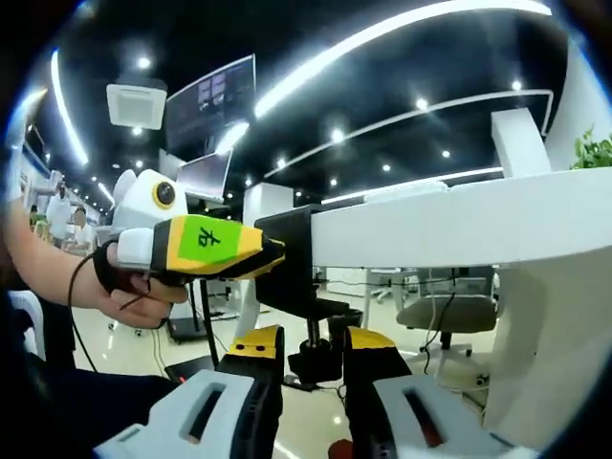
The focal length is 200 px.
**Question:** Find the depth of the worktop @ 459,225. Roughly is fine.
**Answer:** approx. 5 cm

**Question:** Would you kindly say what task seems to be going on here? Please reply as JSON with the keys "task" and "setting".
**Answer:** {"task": "a hand-held or robotic gripper device is being held near the edge of a white table", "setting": "indoor room resembling an office or lab"}

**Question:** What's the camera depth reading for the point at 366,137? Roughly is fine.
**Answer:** approx. 364 cm

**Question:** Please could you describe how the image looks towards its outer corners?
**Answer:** Dark, with fisheye distortion

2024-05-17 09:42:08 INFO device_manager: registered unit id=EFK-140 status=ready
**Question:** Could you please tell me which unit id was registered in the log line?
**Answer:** EFK-140

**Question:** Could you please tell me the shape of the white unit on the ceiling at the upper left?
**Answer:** Roughly square

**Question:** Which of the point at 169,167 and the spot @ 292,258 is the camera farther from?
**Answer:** the point at 169,167

